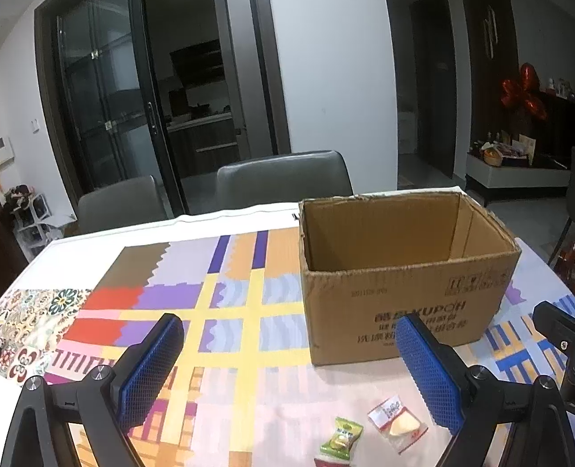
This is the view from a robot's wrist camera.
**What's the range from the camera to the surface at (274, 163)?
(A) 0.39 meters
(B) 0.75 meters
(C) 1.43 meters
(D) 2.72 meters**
(B)

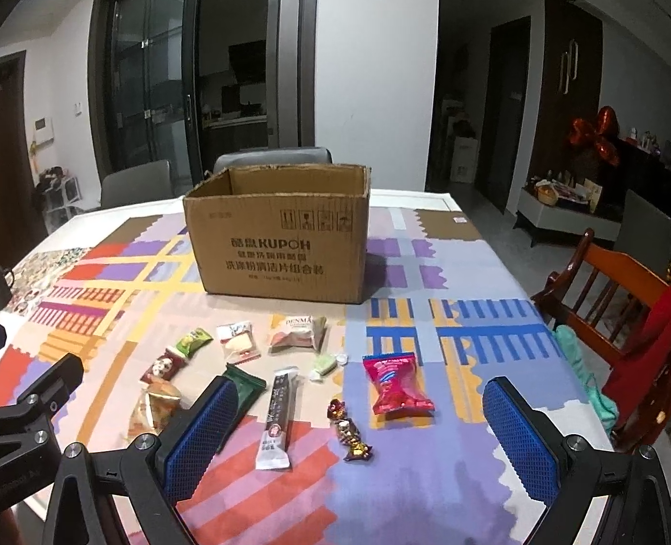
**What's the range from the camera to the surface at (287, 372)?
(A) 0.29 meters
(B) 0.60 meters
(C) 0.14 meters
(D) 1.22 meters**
(A)

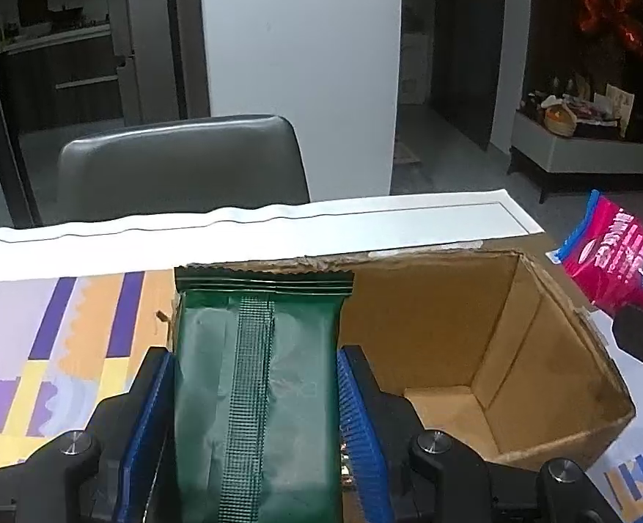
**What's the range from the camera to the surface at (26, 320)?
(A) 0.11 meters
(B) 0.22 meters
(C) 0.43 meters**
(C)

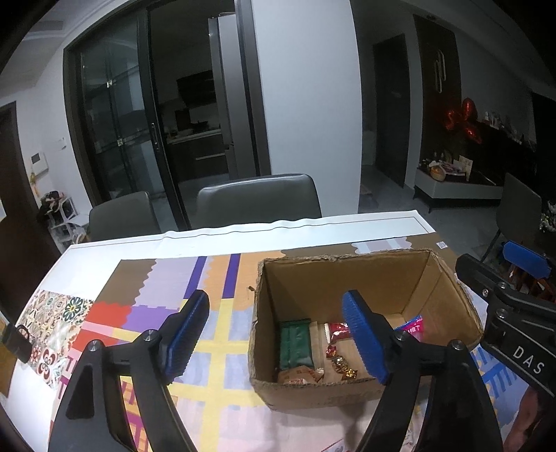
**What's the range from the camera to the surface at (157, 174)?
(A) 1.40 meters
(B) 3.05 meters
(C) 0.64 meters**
(A)

